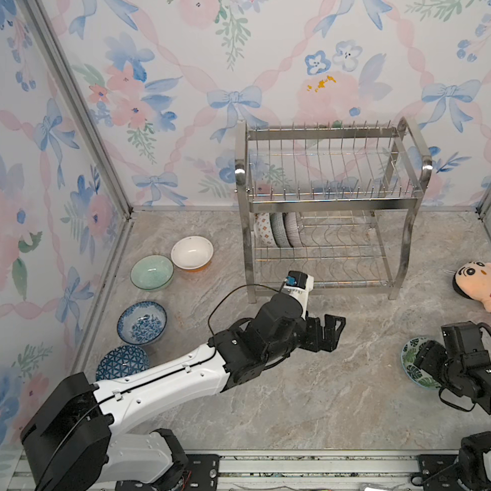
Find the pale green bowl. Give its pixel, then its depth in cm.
(150, 272), 103.9 cm
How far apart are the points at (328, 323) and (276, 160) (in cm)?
61.9
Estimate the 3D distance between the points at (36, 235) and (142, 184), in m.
0.424
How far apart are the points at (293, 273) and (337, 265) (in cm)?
40.1
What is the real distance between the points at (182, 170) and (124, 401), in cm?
82.5
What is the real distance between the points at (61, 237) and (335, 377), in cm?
73.8
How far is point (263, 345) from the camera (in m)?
0.594
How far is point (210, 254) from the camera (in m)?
1.051
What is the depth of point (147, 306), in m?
0.951
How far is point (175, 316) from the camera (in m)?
0.987
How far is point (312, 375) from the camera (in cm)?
88.8
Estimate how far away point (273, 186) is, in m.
1.204
